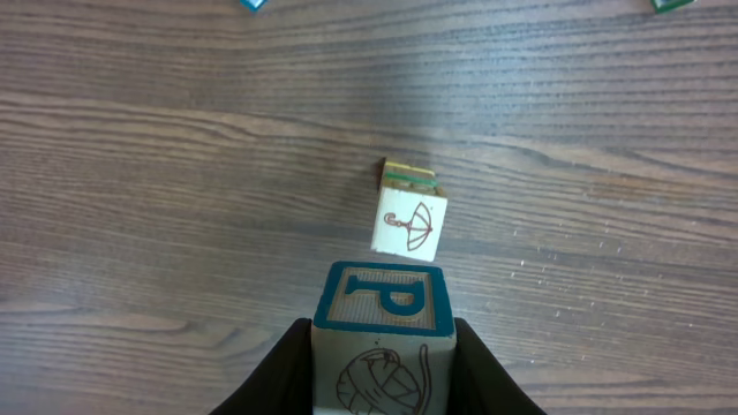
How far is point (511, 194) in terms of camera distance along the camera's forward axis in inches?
9.93

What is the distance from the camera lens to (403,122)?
24.6 centimetres

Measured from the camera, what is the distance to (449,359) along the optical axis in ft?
0.25

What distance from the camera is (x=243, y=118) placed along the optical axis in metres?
0.25

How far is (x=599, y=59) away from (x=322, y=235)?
0.21 metres

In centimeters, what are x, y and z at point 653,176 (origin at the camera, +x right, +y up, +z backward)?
(18.6, 2.1, -24.4)

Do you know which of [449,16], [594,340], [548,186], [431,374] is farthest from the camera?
[594,340]

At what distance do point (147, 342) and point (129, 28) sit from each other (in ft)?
0.77

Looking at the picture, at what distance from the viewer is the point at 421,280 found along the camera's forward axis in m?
0.10

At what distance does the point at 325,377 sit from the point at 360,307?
0.65 inches

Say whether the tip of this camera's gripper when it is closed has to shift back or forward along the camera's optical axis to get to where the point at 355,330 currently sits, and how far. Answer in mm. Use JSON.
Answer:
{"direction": "back", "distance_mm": 17}

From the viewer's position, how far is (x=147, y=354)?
30.1 centimetres

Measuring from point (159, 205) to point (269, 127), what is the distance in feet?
0.33

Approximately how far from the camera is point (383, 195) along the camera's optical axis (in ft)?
0.54

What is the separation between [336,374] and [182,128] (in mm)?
231

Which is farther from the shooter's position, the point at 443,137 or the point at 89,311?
the point at 89,311

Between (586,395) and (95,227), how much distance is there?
0.39 m

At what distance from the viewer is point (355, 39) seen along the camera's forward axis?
0.773ft

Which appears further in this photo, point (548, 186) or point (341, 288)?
point (548, 186)

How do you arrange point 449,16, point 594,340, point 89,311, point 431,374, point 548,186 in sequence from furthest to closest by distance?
point 89,311, point 594,340, point 548,186, point 449,16, point 431,374

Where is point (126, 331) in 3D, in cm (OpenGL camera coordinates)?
(-19.5, -9.8, -29.7)

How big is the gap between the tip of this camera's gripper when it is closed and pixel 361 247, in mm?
172

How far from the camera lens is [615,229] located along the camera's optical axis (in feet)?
0.83

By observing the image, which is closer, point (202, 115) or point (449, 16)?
point (449, 16)

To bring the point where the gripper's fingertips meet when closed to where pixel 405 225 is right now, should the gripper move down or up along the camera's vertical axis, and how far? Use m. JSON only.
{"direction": "up", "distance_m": 0.026}

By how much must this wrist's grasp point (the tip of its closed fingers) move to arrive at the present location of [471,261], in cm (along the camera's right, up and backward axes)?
(7.2, -0.4, -17.0)

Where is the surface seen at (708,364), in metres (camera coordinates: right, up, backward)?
(0.248, -0.115, -0.272)
